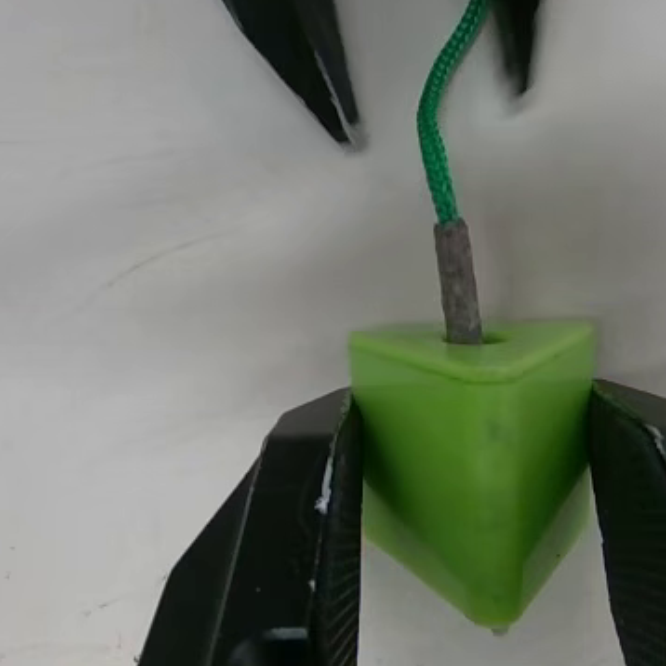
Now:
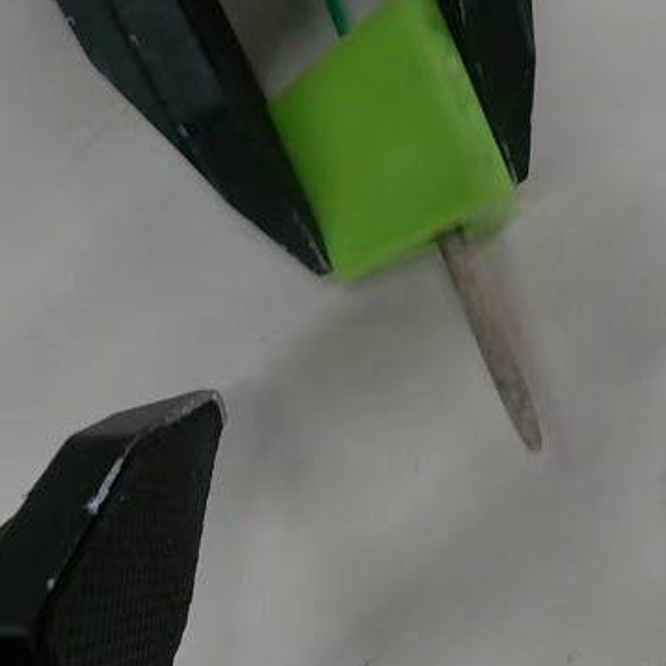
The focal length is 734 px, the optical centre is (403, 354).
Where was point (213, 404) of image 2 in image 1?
on the gripper
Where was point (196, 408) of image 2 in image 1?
on the gripper
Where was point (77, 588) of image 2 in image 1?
on the gripper
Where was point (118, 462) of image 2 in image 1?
on the gripper
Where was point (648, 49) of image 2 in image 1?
out of view
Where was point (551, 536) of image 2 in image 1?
out of view
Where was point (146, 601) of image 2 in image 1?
on the gripper
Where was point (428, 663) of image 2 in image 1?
out of view
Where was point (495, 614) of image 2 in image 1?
out of view
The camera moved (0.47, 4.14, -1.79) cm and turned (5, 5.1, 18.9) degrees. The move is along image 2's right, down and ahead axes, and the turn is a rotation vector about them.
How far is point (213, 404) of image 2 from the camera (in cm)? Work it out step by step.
In image 1: it moves with the camera, so can't triangulate
Depth ≈ 10.2 cm
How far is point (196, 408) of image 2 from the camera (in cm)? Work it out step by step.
In image 1: it moves with the camera, so can't triangulate
Depth ≈ 9.5 cm
